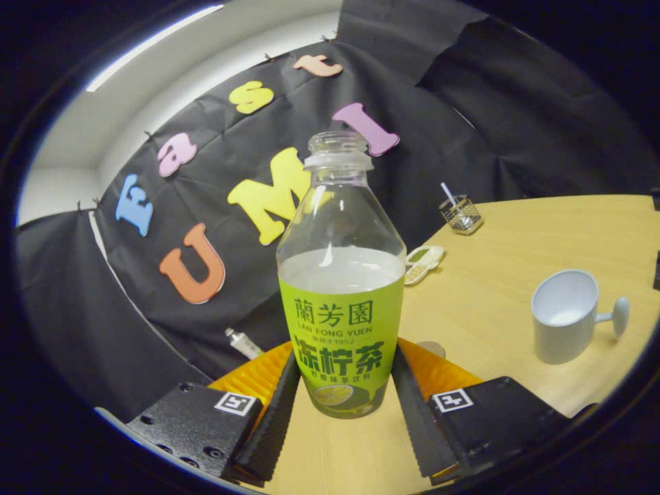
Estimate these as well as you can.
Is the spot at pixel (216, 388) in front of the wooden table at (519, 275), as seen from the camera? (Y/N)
Y
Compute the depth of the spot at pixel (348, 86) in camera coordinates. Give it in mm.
Maybe 702 millimetres.
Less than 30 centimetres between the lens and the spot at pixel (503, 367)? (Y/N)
Y
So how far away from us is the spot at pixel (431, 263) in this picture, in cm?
It's about 50.7 centimetres away.
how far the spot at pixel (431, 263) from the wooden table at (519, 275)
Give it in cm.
I get 24.9 centimetres.
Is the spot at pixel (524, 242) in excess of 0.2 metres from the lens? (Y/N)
Y
